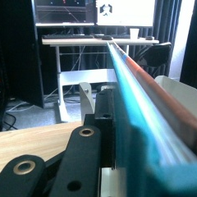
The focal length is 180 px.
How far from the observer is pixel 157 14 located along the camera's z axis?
2.118 meters

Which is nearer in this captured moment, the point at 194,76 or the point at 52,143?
the point at 52,143

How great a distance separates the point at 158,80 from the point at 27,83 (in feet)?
5.177

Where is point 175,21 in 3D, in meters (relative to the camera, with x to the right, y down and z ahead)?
(0.970, -0.981, 2.212)

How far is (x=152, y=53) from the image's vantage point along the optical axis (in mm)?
1073

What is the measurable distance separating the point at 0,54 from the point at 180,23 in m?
2.167

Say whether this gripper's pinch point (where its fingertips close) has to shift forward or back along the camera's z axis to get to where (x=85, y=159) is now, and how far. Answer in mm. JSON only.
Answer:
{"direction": "back", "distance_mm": 48}

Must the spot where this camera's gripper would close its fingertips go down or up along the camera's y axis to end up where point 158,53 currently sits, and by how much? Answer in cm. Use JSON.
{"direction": "up", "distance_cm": 29.1}

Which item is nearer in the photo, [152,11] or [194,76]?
[194,76]

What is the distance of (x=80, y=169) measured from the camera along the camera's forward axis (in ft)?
0.198

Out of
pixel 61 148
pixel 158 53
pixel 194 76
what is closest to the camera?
pixel 61 148

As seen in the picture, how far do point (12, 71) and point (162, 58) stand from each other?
1.458 meters

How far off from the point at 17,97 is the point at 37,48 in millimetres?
696

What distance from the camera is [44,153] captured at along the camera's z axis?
419 millimetres

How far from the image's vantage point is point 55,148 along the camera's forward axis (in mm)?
436

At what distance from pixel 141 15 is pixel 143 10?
0.042 metres

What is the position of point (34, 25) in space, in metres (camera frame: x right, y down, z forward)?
(-0.507, -0.581, 1.437)

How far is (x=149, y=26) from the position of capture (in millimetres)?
1931

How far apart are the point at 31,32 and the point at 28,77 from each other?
43.3cm

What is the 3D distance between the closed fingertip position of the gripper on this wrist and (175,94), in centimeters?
31.7

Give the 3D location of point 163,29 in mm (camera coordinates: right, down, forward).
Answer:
(825, -866, 2219)

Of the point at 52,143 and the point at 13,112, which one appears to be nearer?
the point at 52,143

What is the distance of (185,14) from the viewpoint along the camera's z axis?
2222mm

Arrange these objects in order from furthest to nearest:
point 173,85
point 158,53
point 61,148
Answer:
point 158,53, point 61,148, point 173,85

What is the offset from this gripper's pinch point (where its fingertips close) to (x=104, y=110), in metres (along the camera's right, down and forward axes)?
(-0.010, -0.001, -0.009)

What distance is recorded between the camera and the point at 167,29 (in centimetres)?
223.0

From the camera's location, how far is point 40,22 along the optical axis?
1708 millimetres
